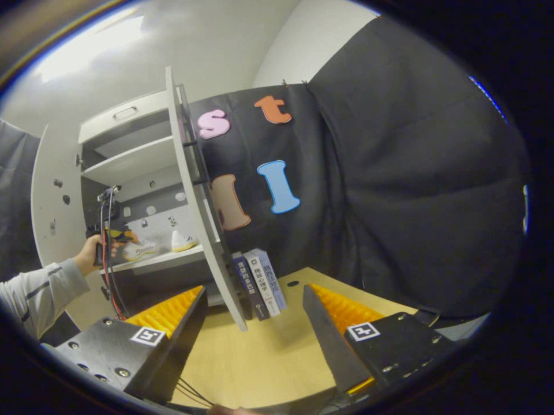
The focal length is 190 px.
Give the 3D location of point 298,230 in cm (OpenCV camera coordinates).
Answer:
(11.9, 14.2, 98.4)

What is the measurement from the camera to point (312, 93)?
1.057 metres

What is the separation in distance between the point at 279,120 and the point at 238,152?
0.353m

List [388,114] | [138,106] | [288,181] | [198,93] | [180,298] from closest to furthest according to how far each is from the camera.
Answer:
[180,298] → [138,106] → [388,114] → [288,181] → [198,93]

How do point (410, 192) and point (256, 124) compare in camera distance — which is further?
point (256, 124)

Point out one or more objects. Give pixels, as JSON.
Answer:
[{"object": "wooden table", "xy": [257, 357]}]

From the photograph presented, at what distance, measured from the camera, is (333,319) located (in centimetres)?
8.9

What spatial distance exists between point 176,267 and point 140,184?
0.505m

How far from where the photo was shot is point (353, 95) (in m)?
0.775

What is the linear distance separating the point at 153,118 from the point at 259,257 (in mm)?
763

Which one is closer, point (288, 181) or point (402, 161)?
point (402, 161)

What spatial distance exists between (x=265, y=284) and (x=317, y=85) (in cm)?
134.9

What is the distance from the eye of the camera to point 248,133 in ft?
3.236

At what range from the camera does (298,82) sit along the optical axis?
1207 millimetres

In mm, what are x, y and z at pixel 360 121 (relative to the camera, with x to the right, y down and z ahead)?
(455, -508, 813)

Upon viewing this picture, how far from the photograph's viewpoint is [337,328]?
7.6 centimetres

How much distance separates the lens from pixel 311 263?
1.003m

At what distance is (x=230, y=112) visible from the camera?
99.2cm
